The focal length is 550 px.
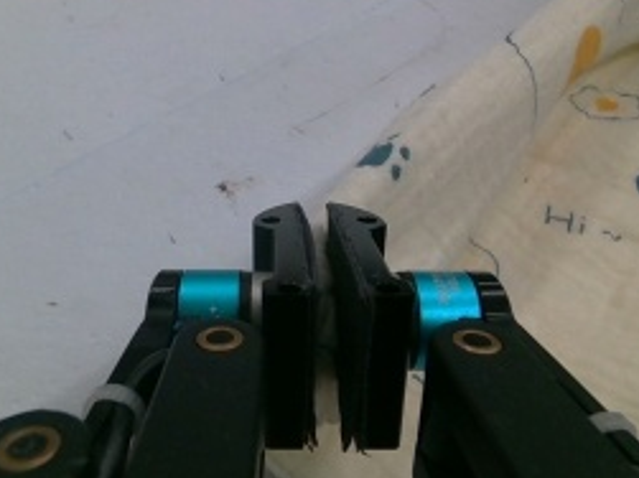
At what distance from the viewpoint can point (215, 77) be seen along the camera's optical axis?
0.216 metres

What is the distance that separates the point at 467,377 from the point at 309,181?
0.132 meters

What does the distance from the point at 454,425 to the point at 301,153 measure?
0.472 ft

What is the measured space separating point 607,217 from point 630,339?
0.049 m

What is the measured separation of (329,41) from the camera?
0.808 feet

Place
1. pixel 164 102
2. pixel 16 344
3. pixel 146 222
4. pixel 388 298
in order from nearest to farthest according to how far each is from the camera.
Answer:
pixel 388 298 < pixel 16 344 < pixel 146 222 < pixel 164 102

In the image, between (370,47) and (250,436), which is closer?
(250,436)

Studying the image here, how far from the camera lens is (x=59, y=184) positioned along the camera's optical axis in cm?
16.8

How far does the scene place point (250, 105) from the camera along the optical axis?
20.9cm

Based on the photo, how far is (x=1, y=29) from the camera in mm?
207

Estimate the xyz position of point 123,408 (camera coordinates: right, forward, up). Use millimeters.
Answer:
(-24, 65, -20)

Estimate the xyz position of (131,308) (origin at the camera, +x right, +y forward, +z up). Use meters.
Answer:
(-0.052, 0.148, -0.019)

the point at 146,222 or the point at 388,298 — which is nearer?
the point at 388,298

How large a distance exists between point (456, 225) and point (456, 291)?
0.097m

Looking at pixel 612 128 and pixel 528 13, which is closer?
pixel 612 128

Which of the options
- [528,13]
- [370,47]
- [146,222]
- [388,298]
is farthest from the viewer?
[528,13]

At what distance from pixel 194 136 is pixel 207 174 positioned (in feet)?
0.062

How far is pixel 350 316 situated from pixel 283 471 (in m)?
0.040

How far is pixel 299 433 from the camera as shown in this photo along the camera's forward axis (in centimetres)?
8.2

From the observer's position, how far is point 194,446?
0.172 ft

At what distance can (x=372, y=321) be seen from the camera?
81mm

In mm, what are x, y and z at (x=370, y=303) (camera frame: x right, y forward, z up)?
(7, 80, -9)

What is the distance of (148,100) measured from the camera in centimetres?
20.0
